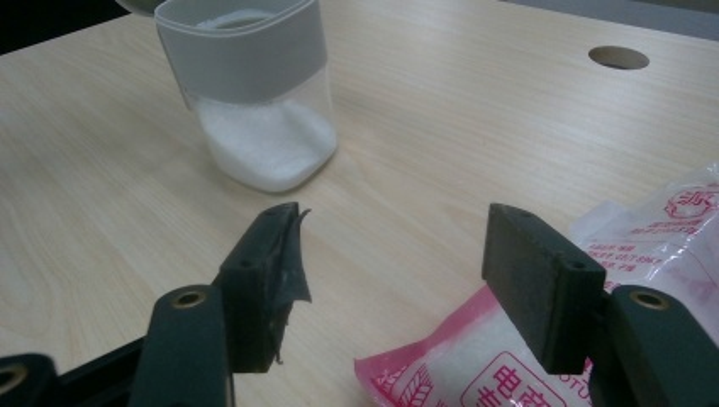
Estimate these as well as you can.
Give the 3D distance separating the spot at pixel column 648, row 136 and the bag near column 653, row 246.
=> 6.9 inches
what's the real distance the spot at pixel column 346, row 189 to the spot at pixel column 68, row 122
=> 10.3 inches
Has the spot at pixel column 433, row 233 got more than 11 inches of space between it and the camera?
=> No
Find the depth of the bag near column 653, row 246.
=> 5.1 inches
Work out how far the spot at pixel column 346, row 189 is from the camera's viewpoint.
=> 9.4 inches
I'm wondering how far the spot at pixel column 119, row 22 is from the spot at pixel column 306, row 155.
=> 16.6 inches
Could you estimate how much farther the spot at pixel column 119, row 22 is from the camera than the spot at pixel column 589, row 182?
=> 9.7 inches
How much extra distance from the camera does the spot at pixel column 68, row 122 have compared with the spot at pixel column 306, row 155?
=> 3.3 inches
